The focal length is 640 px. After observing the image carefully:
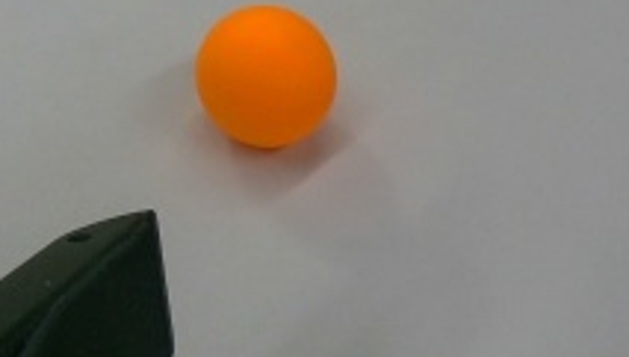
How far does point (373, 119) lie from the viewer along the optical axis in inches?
8.49

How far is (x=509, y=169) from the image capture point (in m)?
0.207

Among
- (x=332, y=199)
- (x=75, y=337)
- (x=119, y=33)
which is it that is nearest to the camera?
(x=75, y=337)

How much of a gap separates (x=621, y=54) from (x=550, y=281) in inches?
4.52

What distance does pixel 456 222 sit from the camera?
19.3 cm

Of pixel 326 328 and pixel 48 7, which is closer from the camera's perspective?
pixel 326 328

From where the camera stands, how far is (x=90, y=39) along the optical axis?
228 millimetres

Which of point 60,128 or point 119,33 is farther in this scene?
point 119,33

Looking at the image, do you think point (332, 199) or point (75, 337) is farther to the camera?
point (332, 199)

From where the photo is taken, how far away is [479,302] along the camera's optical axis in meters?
0.177

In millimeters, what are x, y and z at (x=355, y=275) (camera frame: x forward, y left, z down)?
(181, -12, 28)

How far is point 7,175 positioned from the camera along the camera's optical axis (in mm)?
195

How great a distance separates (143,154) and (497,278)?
11.2 centimetres

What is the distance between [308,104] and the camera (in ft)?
0.607

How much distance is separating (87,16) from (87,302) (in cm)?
17.8

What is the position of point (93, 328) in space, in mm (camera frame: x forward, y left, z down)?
(79, 25, 18)

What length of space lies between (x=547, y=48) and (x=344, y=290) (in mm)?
134

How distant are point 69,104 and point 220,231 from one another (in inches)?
2.55

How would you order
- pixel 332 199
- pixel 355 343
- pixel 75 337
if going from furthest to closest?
1. pixel 332 199
2. pixel 355 343
3. pixel 75 337

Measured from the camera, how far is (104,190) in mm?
194

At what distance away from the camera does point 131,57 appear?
0.225 metres

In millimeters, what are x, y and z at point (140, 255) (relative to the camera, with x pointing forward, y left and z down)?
(90, 23, 10)

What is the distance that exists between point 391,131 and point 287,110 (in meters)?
0.044
